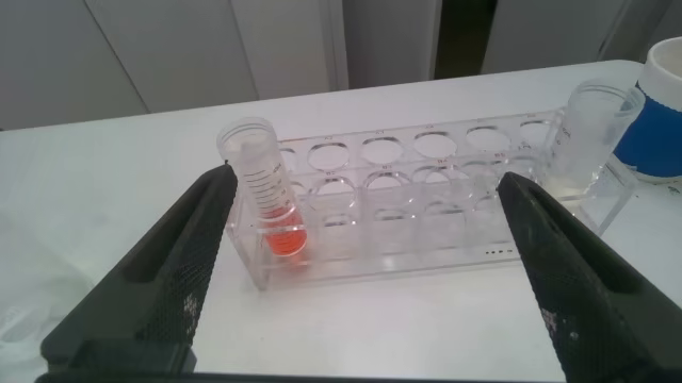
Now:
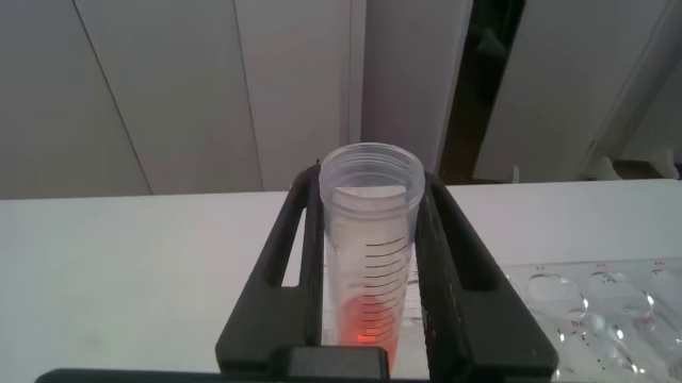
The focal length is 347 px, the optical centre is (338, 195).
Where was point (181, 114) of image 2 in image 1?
[175, 51]
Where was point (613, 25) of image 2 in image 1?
out of view
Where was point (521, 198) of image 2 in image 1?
[464, 89]
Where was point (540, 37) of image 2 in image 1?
out of view
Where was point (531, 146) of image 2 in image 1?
[536, 54]
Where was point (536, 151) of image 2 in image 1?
[542, 59]
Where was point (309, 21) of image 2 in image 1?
out of view
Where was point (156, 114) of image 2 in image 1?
[151, 54]
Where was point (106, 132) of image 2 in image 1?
[108, 77]
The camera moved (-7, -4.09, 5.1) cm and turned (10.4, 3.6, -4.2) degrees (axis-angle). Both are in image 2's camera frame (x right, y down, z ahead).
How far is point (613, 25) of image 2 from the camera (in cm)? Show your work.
Match in image 1: out of view, so can't triangulate
Depth ≈ 106.4 cm
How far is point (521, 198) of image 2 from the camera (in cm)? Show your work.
Match in image 1: (464, 89)
Lens distortion: small
With the camera's turn undone = (464, 89) rotated by (-10.4, -3.6, 4.2) degrees = (441, 164)
Parallax in x = 441 − 521 = -80 px
Pixels from centre = 441 − 338 = 103 px
Depth = (focal length × move right − pixels from centre × move ahead) / parallax = (347 × (-7) − 103 × 5.1) / (-80) = (-2429 − 525.3) / (-80) = -2954.3 / (-80) = 36.9 cm
